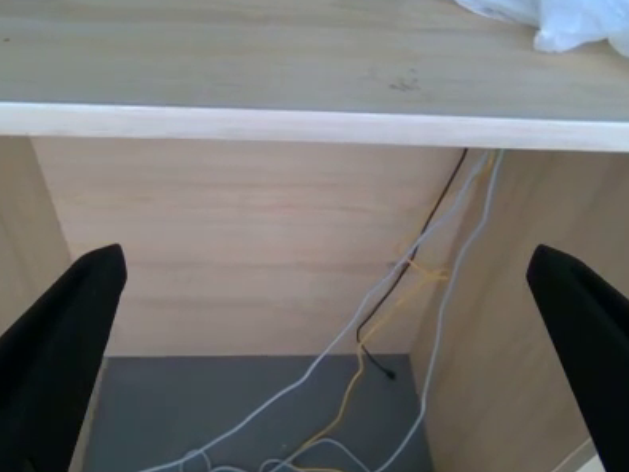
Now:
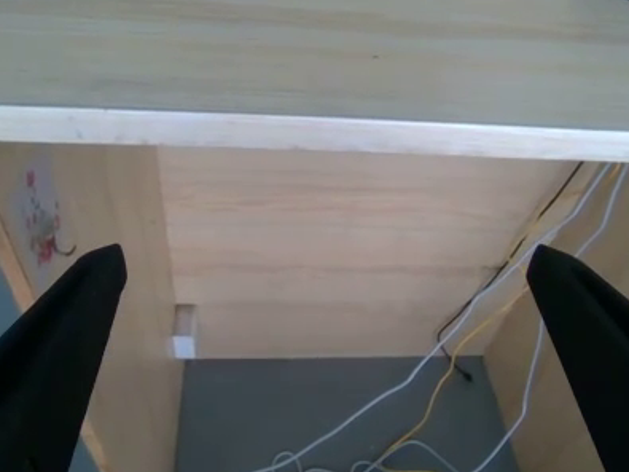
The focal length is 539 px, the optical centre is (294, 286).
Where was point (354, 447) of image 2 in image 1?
[265, 444]
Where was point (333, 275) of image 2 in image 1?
[235, 271]
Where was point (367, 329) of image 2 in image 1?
[282, 326]
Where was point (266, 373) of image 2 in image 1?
[185, 371]
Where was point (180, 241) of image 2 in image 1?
[74, 237]
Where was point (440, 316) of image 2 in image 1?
[354, 314]
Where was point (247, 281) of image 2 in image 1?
[150, 278]
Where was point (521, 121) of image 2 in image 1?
[68, 95]
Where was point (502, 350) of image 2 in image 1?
[420, 348]
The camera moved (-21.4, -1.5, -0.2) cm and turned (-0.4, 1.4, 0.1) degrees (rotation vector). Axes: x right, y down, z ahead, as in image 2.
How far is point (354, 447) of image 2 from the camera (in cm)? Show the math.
Same point in image 1: (265, 444)
Lens distortion: small
With the camera's turn undone = (265, 444) rotated by (0.4, -1.4, -0.1) degrees = (252, 440)
Disparity in x = 252 − 354 = -102 px
Pixels from centre = 252 − 294 = -42 px
Depth = (focal length × move right − pixels from centre × move ahead) ÷ disparity = (539 × (-21.4) − (-42) × (-0.2)) ÷ (-102) = (-11534.6 − 8.4) ÷ (-102) = -11543 ÷ (-102) = 113.2 cm
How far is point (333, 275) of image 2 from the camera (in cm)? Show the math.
Same point in image 1: (235, 271)
Lens distortion: small
With the camera's turn undone = (235, 271) rotated by (0.4, -1.4, -0.1) degrees = (222, 267)
Disparity in x = 222 − 333 = -111 px
Pixels from centre = 222 − 294 = -72 px
Depth = (focal length × move right − pixels from centre × move ahead) ÷ disparity = (539 × (-21.4) − (-72) × (-0.2)) ÷ (-111) = (-11534.6 − 14.4) ÷ (-111) = -11549 ÷ (-111) = 104.0 cm
